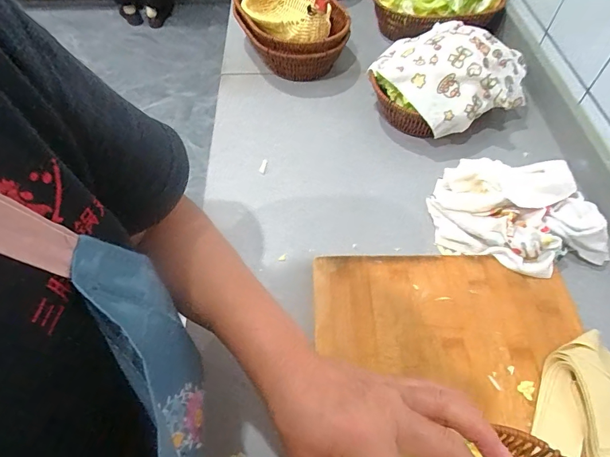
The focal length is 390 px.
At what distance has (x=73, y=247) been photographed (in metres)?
0.193

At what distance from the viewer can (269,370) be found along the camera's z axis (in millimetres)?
259

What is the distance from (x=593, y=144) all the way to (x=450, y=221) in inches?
8.39

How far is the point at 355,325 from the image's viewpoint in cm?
40.4

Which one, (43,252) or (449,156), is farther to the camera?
(449,156)

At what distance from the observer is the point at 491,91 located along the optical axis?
1.713ft

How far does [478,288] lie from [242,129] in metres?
0.406

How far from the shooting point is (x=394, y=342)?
0.396 meters

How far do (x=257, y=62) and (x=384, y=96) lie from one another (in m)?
0.269

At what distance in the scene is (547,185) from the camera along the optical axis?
0.469 m

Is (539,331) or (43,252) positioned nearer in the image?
(43,252)

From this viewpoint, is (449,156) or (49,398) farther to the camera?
(449,156)

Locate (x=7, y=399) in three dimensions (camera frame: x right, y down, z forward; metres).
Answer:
(-0.125, 0.072, 0.163)

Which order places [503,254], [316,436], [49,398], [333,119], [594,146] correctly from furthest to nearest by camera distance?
[333,119] → [594,146] → [503,254] → [316,436] → [49,398]

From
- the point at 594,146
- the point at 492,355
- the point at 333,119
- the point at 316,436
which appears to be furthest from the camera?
the point at 333,119

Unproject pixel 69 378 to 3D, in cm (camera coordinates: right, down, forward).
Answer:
(-11.2, 7.1, 18.4)

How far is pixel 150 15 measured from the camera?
221.3 cm

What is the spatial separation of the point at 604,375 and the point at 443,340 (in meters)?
0.140

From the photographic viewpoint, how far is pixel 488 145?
57.3 cm

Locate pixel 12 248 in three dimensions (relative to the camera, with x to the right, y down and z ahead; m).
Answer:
(-0.125, 0.009, 0.166)

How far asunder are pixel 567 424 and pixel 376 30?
665 millimetres

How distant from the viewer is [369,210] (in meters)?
0.513

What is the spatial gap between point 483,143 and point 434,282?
26.5 centimetres
